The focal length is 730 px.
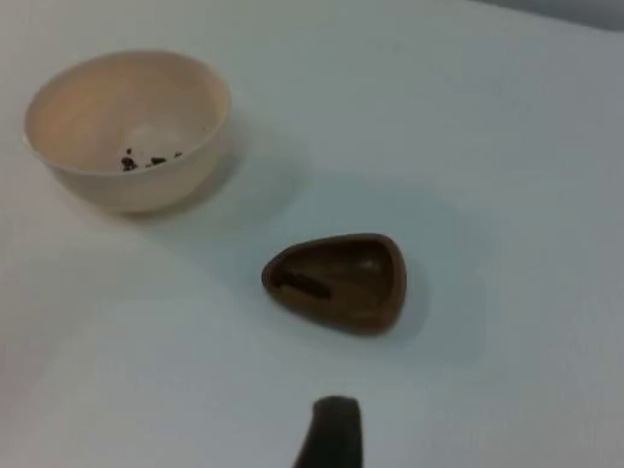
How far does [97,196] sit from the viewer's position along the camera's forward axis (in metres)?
0.506

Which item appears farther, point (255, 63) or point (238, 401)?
point (255, 63)

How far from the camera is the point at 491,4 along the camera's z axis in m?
0.744

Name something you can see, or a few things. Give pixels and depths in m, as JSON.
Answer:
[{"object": "bowl", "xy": [130, 127], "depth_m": 0.595}, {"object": "cup", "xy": [339, 282], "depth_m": 0.495}]

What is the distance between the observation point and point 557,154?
0.587 m

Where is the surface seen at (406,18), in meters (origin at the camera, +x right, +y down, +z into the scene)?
(0.093, -0.213, 0.730)

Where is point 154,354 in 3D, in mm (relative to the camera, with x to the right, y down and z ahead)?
(-101, 77, 465)

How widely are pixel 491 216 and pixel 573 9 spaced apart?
0.318m

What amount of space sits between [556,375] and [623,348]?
0.049 m

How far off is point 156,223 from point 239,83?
182 mm

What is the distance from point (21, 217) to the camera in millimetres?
552

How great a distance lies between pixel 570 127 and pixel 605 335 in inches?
8.25

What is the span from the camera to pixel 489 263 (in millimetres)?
510

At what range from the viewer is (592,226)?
20.95 inches

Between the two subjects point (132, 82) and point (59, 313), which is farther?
point (132, 82)

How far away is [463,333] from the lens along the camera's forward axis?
47.1cm

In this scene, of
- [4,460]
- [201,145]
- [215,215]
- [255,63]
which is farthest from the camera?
[255,63]

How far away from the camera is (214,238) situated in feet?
1.747
